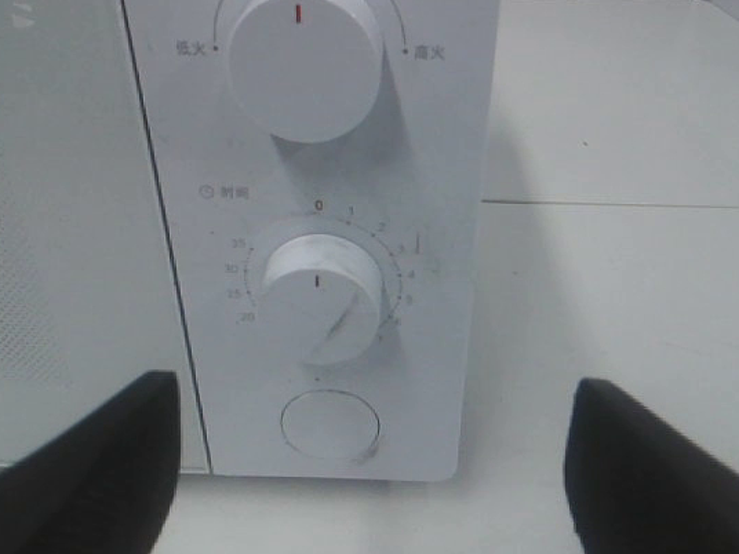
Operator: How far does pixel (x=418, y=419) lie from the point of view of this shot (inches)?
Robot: 9.7 in, roughly.
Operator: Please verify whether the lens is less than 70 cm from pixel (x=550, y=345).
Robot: yes
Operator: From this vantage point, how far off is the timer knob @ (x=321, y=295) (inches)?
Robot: That's 7.8 in.
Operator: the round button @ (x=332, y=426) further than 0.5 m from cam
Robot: no
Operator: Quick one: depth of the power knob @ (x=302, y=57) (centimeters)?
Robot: Estimated at 15.8 cm.
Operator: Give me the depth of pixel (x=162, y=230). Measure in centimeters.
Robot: Maybe 20.7 cm.
